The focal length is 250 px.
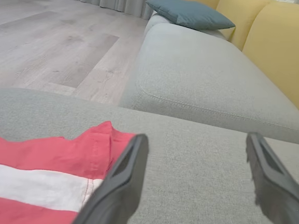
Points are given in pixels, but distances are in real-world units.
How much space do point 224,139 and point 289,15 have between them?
0.977 metres

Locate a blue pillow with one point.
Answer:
[190, 13]

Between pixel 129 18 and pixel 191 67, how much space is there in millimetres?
2788

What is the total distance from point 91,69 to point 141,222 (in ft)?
4.647

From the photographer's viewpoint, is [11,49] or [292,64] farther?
[11,49]

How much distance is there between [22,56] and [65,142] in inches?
55.36

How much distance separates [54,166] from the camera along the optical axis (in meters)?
0.262

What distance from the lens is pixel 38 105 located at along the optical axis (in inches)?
16.83

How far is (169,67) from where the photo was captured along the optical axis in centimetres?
76.7

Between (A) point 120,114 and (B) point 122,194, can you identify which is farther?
(A) point 120,114

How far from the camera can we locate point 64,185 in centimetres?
25.1

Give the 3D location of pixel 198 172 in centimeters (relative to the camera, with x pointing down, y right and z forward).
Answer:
(8.0, 6.4, 32.7)

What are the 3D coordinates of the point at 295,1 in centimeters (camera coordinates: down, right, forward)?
(-79.5, 102.4, 165.1)

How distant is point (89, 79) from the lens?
4.781 feet

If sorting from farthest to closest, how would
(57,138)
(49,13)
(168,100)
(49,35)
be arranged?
(49,13), (49,35), (168,100), (57,138)

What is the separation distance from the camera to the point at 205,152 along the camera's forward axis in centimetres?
37.5

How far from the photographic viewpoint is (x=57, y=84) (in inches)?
52.03

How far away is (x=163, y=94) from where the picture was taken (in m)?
0.641
